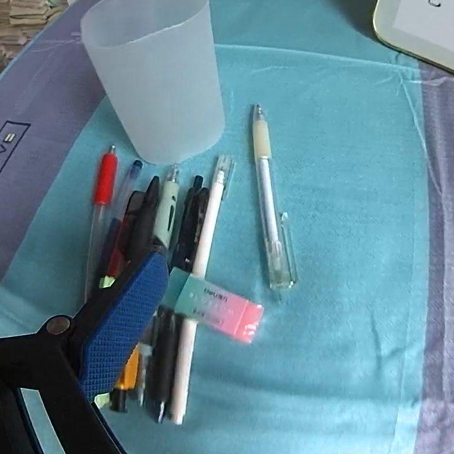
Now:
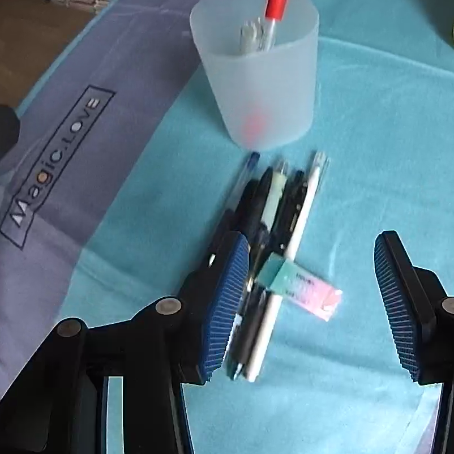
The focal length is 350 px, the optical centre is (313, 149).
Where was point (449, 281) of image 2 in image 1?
[404, 280]
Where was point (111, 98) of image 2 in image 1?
[26, 131]
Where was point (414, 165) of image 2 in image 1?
[341, 158]
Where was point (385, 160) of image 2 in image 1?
[308, 157]
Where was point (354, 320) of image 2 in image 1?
[289, 340]
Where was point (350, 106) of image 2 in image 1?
[265, 107]
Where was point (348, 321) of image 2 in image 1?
[283, 342]
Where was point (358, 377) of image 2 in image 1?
[310, 408]
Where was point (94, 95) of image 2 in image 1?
[11, 130]
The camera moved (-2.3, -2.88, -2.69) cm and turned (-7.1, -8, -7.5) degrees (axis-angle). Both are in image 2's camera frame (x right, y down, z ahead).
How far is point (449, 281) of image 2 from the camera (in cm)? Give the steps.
In image 1: (404, 280)
Lens distortion: too large to triangulate
Depth by eye ≈ 20.2 cm
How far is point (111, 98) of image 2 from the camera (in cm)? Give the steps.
In image 1: (26, 131)
Lens distortion: too large to triangulate
Depth by eye ≈ 27.3 cm
